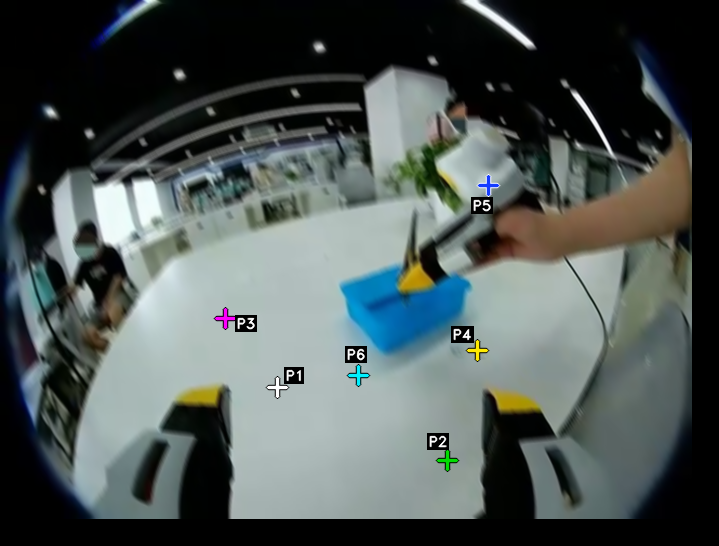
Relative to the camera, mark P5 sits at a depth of 163mm.
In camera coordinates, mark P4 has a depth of 271mm.
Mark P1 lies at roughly 255mm from the camera.
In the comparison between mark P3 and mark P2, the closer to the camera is mark P2.
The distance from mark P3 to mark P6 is 299mm.
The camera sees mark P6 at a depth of 266mm.
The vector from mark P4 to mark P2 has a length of 158mm.
